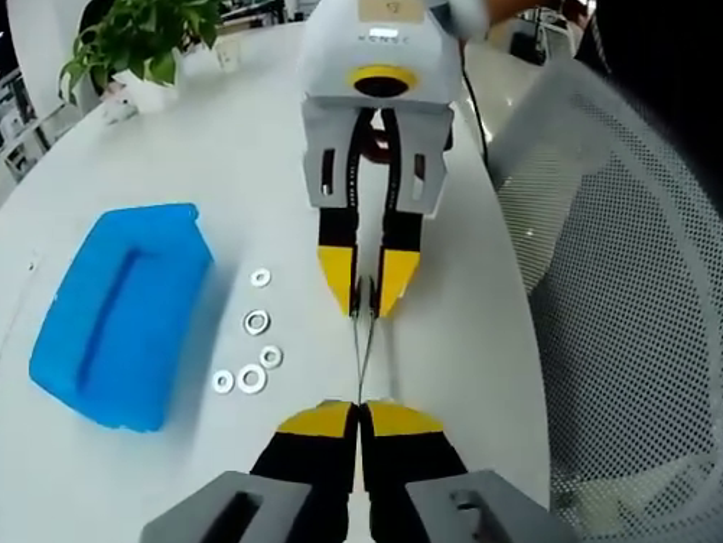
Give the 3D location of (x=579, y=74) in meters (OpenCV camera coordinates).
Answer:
(0.213, -0.187, 0.188)

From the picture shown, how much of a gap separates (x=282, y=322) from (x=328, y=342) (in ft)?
0.117

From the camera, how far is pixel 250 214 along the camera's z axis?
26.6 centimetres

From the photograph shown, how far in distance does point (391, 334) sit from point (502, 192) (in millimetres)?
227

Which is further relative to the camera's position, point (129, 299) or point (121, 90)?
point (121, 90)

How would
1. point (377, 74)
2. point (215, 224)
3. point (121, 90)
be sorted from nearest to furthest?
point (377, 74)
point (215, 224)
point (121, 90)

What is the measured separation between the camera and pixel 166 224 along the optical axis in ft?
0.681

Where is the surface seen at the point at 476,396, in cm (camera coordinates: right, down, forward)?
(7.2, 7.8, 16.7)

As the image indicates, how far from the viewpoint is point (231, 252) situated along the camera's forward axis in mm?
239

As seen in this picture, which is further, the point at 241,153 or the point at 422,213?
the point at 241,153

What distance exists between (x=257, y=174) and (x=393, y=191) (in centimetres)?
19.8

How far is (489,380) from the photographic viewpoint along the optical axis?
0.173m

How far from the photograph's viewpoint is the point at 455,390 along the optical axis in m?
0.171

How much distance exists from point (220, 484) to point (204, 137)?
0.449m

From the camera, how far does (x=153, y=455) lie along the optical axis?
0.138m

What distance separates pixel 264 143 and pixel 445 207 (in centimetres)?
23.5

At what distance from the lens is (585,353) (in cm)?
17.3

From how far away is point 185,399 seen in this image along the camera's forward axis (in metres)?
0.165

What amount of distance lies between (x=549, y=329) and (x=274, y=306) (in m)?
0.219

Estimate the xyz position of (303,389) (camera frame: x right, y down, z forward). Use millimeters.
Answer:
(-35, 72, 174)

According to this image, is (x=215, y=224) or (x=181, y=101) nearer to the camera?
(x=215, y=224)

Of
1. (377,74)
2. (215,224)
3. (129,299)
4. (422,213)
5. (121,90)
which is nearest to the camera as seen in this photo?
(377,74)

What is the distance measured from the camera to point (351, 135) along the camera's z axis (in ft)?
0.510
